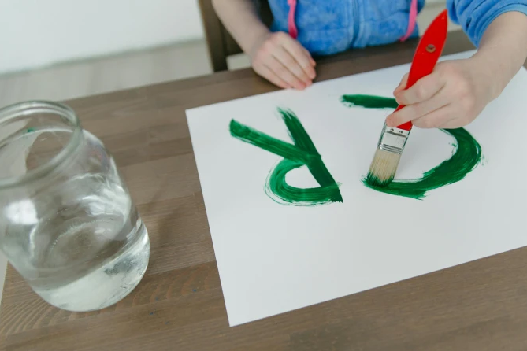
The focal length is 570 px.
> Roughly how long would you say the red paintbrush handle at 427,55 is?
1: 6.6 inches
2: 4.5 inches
2: 4.5 inches
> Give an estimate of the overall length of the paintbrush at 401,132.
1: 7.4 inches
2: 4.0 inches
1: 7.4 inches
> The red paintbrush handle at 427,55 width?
0.8 inches
